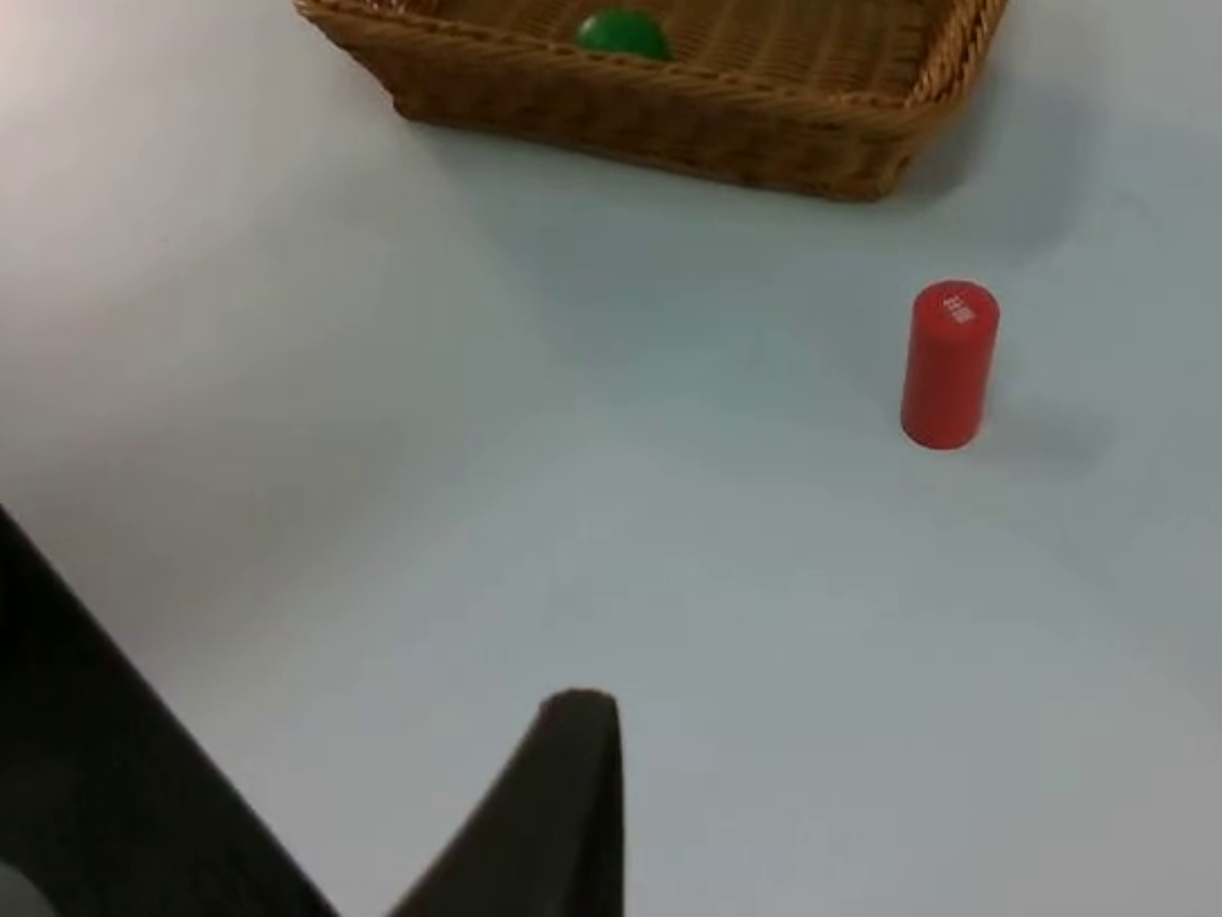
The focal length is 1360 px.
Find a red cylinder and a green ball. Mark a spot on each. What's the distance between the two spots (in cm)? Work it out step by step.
Red cylinder: pixel (955, 311), depth ~ 46.3 cm
Green ball: pixel (609, 30), depth ~ 59.6 cm
Difference across the image ~ 18.1 cm
Depth difference = 59.6 - 46.3 = 13.3 cm
Total distance = sqrt(difference across the image**2 + depth difference**2) = sqrt(18.1**2 + 13.3**2) = 22.5 cm
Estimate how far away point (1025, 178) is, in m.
0.60
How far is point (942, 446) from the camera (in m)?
0.50
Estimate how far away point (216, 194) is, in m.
0.61
